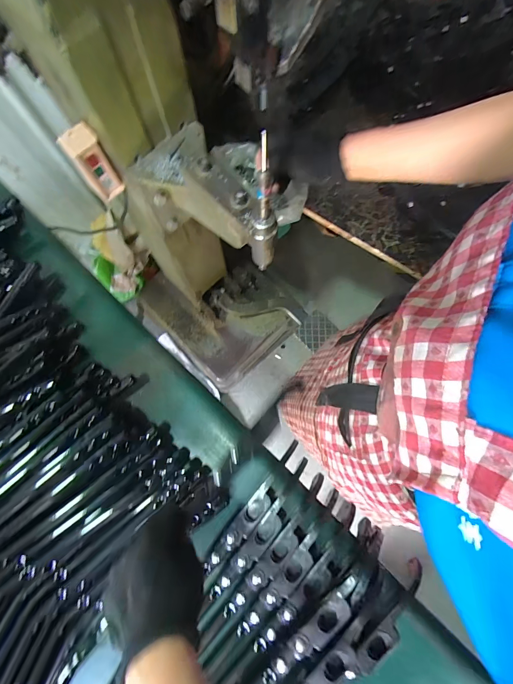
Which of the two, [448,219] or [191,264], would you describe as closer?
[448,219]

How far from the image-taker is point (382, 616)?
37.6 centimetres

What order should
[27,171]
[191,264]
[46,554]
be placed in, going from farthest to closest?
[27,171]
[191,264]
[46,554]

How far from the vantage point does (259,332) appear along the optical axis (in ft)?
3.946

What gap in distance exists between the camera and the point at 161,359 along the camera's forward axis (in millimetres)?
483

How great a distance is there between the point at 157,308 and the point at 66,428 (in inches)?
33.39

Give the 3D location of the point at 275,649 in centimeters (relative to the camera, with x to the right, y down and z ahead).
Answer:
(2.1, 35.1, 36.2)

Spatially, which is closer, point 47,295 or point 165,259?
point 47,295

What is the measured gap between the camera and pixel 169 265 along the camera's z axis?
3.431 ft

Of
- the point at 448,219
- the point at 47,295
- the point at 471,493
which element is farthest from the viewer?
the point at 448,219

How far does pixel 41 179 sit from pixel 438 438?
1311 millimetres

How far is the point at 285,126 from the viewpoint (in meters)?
0.656

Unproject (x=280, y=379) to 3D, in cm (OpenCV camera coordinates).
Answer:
(9.3, 14.6, 125.3)

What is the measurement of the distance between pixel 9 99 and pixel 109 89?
639mm

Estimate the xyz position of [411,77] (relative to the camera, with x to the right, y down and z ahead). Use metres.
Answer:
(0.284, -0.483, 0.581)

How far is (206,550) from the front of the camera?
411 millimetres

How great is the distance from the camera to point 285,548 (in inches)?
15.72

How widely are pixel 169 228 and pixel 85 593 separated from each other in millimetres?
616

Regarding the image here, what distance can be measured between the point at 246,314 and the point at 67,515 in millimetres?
846

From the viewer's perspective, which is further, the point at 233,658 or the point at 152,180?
the point at 152,180

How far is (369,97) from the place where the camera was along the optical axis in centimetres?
61.5

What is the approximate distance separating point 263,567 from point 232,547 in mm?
44

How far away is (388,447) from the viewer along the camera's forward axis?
24.2cm
